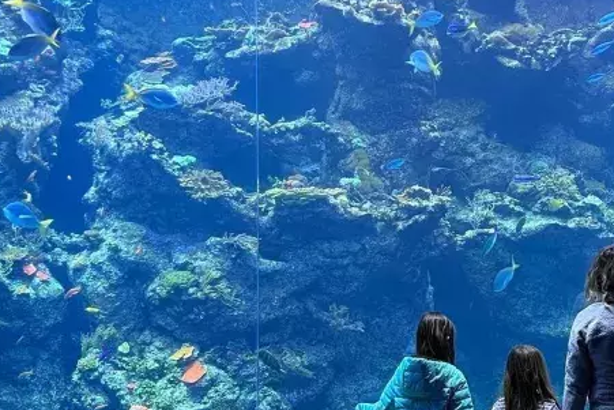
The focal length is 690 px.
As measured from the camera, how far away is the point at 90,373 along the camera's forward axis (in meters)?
12.0

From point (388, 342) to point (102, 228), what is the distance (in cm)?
612

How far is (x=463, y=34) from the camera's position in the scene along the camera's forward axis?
533 inches

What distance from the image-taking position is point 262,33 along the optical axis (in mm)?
15082

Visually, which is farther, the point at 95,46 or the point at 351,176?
the point at 95,46

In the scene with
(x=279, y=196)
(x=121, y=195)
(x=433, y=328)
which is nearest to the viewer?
(x=433, y=328)

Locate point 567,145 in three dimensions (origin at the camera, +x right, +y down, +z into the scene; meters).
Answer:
(5.69, -1.31, 14.67)

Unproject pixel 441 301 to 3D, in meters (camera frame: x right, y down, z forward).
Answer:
(2.72, 1.94, 13.55)

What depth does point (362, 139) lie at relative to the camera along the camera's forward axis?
13.6m

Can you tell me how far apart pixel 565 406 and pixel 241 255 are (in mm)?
10098

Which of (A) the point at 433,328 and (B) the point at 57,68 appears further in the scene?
(B) the point at 57,68

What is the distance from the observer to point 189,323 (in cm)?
1199

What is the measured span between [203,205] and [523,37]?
7.41 metres

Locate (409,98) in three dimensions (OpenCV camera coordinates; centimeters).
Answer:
(209, -214, 1388)

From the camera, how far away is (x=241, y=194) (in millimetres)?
12956

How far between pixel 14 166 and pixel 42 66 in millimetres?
2478

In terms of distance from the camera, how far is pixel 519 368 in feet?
8.16

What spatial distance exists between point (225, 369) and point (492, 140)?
6.86 metres

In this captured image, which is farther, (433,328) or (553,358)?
(553,358)

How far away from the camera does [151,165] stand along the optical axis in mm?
13836

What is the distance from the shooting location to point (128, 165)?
14.0 meters

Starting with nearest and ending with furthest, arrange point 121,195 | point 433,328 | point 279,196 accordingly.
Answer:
1. point 433,328
2. point 279,196
3. point 121,195

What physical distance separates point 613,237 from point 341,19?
22.1ft
